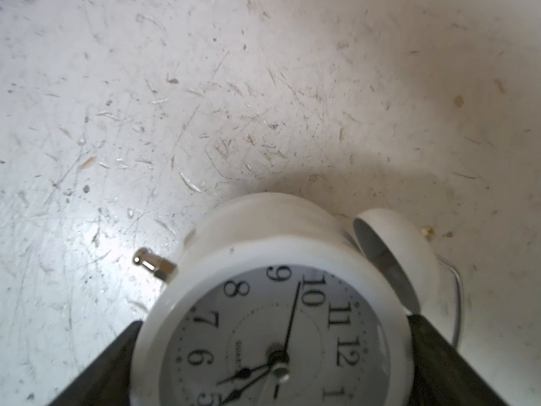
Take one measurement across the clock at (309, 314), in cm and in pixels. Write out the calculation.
Real size ≈ 7.2 cm
Edge pixels: (148, 314), (408, 314)
Apparent size = 408 − 148 = 260 px
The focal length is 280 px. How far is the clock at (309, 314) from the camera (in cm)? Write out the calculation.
Distance = focal length × real size / apparent size = 280 × 7.2 / 260 = 7.8 cm
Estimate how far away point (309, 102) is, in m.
0.149
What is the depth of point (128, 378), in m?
0.082
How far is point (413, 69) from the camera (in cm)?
15.3
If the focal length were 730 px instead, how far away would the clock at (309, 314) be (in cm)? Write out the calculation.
Distance = focal length × real size / apparent size = 730 × 7.2 / 260 = 20.2 cm
